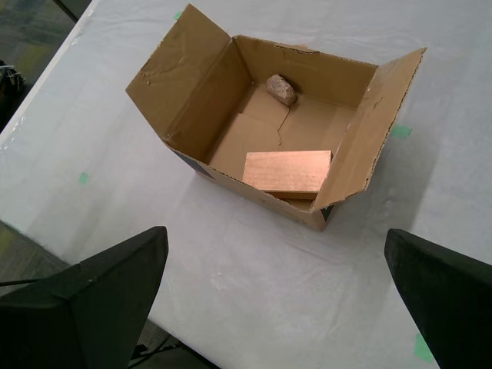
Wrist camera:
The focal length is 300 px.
Operator: Can I get the width of the pinkish rough rock (cm)? Leave out the unit.
Robot: 3.2
Operator: What's your best estimate of how long the pinkish rough rock is (cm)? Leave out the unit.
Robot: 6.1
Operator: I need to know which is nearer the camera, the pinkish rough rock or the pale tan wooden block.
Robot: pale tan wooden block
Operator: How far from the pinkish rough rock seen at 279,88 is the pale tan wooden block seen at 287,174 (cm)? Leave out the unit.
Robot: 15.9
